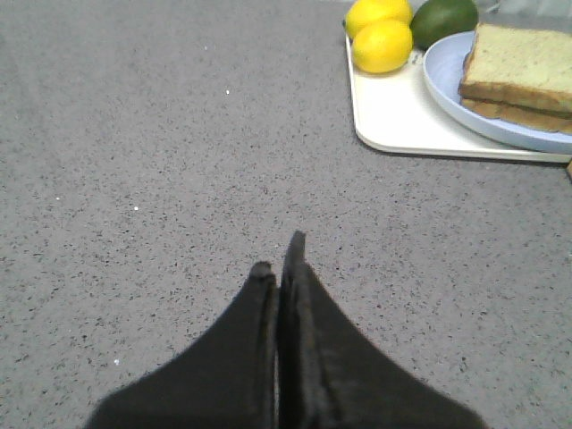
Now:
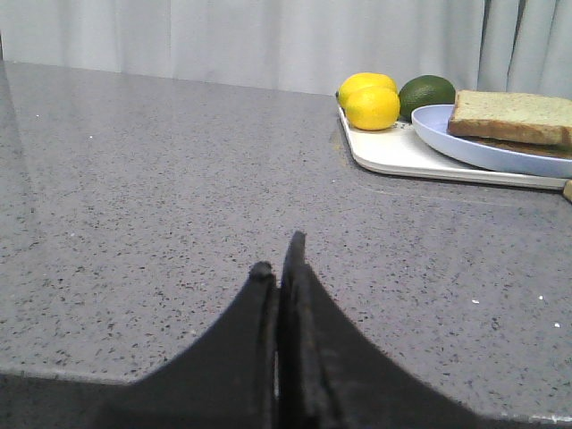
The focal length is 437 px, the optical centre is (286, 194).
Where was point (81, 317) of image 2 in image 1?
[106, 385]
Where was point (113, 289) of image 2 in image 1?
[129, 346]
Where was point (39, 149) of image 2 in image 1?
[37, 141]
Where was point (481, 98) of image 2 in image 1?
[501, 41]
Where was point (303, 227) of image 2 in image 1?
hidden
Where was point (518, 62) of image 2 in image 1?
out of view
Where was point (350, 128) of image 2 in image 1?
[357, 73]
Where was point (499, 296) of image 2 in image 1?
[473, 331]
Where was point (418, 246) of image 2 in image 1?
[408, 265]
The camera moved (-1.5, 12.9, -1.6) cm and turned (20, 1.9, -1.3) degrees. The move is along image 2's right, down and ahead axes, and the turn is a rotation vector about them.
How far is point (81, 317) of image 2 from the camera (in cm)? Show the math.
Same point in image 1: (106, 385)
Lens distortion: small
With the camera's turn undone = (106, 385) rotated by (-20, -1.9, 1.3) degrees = (30, 610)
Disparity in y = 610 − 317 = 293 px
Pixels from centre = 610 − 194 = 416 px
Depth = (focal length × move down − pixels from centre × move ahead) / disparity = (437 × 12.9 − 416 × (-1.6)) / 293 = (5637.3 − (-665.6)) / 293 = 6302.9 / 293 = 21.5 cm
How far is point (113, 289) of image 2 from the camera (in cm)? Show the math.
Same point in image 1: (129, 346)
Lens distortion: small
With the camera's turn undone = (129, 346) rotated by (-20, -1.9, 1.3) degrees = (70, 549)
Disparity in y = 549 − 289 = 260 px
Pixels from centre = 549 − 194 = 355 px
Depth = (focal length × move down − pixels from centre × move ahead) / disparity = (437 × 12.9 − 355 × (-1.6)) / 260 = (5637.3 − (-568)) / 260 = 6205.3 / 260 = 23.9 cm
